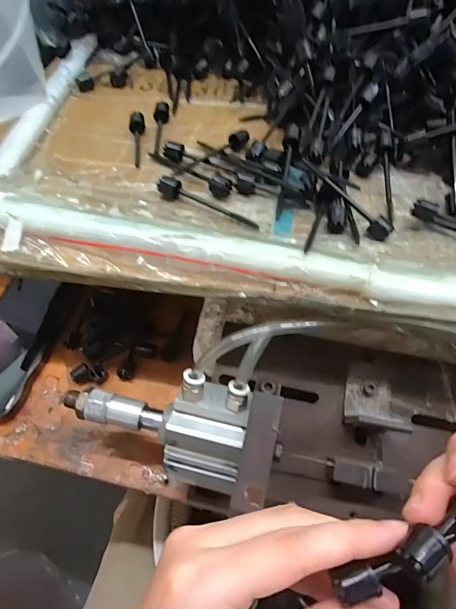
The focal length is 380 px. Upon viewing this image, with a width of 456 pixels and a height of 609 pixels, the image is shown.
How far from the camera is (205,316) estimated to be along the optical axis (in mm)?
347

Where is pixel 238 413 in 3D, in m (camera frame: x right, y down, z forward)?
(0.007, 0.073, 0.252)

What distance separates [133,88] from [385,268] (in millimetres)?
325

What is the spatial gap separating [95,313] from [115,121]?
0.624 feet

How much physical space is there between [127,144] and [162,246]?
148 mm

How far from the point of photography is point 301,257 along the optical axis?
24.9cm

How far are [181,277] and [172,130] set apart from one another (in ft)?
0.567

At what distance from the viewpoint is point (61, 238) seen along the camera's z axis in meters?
0.276

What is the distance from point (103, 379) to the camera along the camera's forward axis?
36.1cm

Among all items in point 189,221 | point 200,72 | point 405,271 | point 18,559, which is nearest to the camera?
point 405,271

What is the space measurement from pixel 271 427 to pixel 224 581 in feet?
0.347

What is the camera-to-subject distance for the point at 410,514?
0.152 m

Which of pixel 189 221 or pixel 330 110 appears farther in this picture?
pixel 330 110

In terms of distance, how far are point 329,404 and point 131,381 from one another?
0.184 metres

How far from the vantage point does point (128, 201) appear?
299 millimetres

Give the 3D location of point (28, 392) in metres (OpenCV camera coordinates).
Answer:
(-0.187, 0.082, 0.355)

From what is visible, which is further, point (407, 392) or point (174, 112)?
point (174, 112)

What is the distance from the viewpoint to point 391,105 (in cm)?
33.4

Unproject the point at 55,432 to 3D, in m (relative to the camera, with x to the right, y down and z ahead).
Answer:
(-0.154, 0.114, 0.337)

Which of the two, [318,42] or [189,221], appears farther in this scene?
[318,42]

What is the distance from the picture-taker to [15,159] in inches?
12.48

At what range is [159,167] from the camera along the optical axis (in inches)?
12.86

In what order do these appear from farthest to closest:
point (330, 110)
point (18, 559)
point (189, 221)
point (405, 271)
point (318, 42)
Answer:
point (18, 559), point (318, 42), point (330, 110), point (189, 221), point (405, 271)
